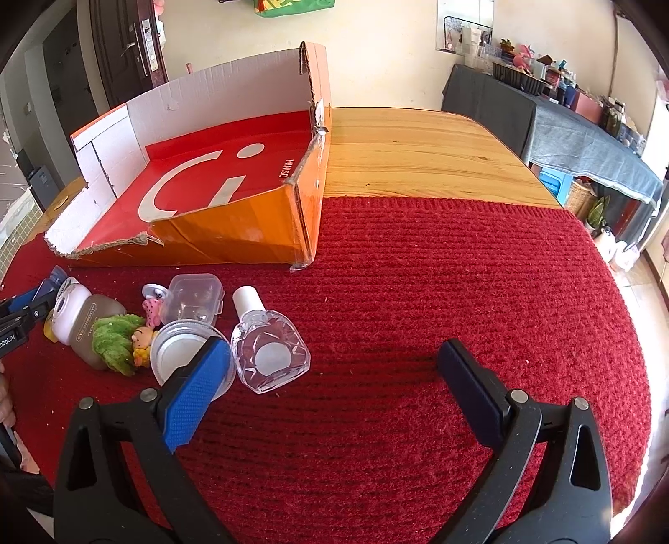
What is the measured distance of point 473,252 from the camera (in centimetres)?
15.4

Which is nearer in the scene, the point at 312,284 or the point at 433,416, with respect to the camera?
the point at 433,416

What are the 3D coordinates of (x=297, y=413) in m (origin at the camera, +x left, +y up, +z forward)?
(0.016, -0.065, 0.104)

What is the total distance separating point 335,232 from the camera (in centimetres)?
17.2

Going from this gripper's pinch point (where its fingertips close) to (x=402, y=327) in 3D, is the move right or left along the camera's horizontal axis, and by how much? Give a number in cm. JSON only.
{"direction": "right", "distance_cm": 3.5}

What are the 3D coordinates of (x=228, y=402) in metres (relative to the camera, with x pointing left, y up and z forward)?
(0.050, -0.064, 0.106)

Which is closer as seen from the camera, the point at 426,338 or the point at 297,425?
the point at 297,425

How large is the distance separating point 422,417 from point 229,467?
0.302 ft

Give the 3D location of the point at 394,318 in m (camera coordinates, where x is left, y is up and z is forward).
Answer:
(-0.033, -0.026, 0.132)

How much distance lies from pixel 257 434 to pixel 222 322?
65 mm

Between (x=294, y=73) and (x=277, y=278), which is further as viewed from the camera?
(x=294, y=73)

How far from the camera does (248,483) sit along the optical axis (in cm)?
8.0

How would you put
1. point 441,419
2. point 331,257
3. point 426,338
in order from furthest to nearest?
point 331,257 → point 426,338 → point 441,419

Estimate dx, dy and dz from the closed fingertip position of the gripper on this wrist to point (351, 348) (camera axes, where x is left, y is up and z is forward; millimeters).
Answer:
(-8, -2, -6)

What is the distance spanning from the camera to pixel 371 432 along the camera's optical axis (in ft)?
0.320

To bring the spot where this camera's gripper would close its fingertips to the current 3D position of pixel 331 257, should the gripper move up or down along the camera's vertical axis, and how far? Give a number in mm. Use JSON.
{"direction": "up", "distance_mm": 44}

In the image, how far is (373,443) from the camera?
0.094 m

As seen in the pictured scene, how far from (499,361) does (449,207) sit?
4.76 inches

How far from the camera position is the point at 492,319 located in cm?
12.4

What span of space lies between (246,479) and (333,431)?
1.86 inches

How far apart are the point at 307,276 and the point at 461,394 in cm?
10.5

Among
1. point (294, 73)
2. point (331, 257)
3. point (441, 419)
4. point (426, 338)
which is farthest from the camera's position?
point (294, 73)

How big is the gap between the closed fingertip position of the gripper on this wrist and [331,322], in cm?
1.0

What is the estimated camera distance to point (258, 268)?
0.511 feet

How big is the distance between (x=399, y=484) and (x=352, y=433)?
1.32 inches

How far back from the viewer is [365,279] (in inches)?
5.84

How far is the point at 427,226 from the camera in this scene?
171mm
